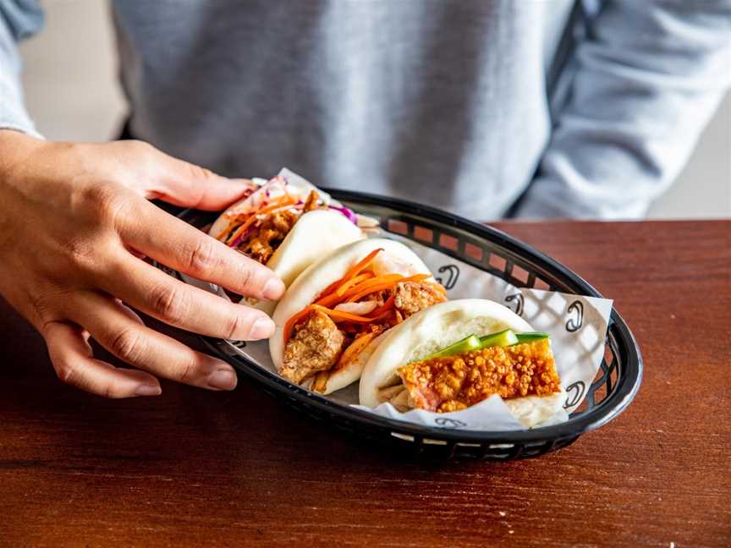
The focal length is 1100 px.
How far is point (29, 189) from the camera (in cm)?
56.8
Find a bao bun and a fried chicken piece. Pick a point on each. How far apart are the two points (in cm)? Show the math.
Bao bun: pixel (442, 336), depth ≈ 51.2 cm
Fried chicken piece: pixel (481, 376), depth ≈ 49.0 cm
Gap in the image plane ≈ 2.3 cm
Depth gap = 51.2 − 49.0 = 2.2 cm
Straight-line distance = √(gap in the image plane² + depth gap²) = √(2.3² + 2.2²) = 3.2 cm
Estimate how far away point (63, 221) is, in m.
0.549
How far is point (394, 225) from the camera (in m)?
0.633
